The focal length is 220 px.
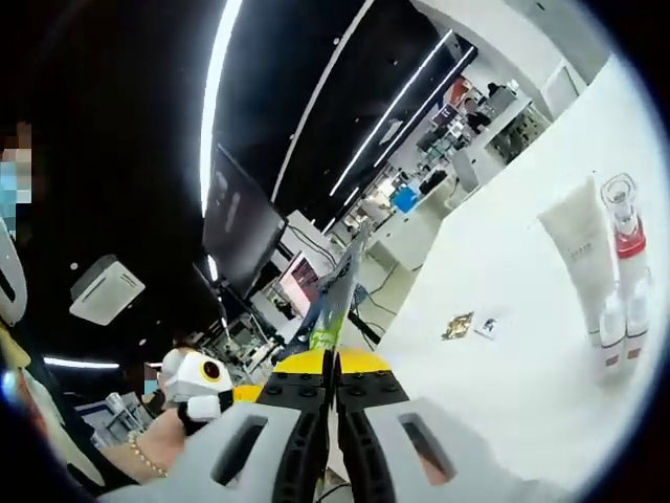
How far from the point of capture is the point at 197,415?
11.5 centimetres

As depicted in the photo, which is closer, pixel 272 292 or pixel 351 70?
pixel 351 70

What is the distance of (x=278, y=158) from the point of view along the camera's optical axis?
3.23 m

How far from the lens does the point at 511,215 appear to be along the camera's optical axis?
0.48 metres

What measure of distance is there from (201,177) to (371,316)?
2823 millimetres

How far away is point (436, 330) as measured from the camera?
1.444 ft

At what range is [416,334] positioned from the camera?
0.50 m

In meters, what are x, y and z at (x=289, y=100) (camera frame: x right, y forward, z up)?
(-0.534, 2.270, 1.906)

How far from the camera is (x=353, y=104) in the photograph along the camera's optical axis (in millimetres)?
3232

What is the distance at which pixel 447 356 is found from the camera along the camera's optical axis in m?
0.34

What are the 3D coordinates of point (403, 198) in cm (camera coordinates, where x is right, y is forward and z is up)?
(95.8, 280.6, 71.8)

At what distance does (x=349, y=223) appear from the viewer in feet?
17.97

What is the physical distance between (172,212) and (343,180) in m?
4.24

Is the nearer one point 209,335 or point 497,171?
point 497,171

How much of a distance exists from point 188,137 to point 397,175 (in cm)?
495.0

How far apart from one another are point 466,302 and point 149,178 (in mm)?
2550

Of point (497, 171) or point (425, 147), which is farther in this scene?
point (425, 147)

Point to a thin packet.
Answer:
(337, 288)
